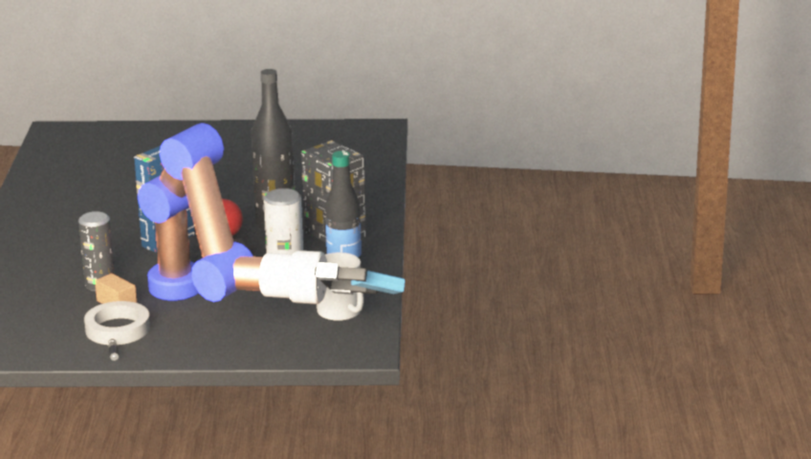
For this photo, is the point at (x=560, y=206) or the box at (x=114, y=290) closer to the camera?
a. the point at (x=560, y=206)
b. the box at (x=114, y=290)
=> b. the box at (x=114, y=290)
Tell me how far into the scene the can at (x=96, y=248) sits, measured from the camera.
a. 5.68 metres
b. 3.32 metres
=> b. 3.32 metres
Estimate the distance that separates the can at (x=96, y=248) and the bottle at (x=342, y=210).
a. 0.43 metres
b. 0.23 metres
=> a. 0.43 metres
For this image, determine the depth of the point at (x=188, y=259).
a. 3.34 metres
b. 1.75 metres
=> a. 3.34 metres
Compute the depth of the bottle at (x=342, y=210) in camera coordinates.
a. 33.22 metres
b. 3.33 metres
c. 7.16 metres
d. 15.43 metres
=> b. 3.33 metres
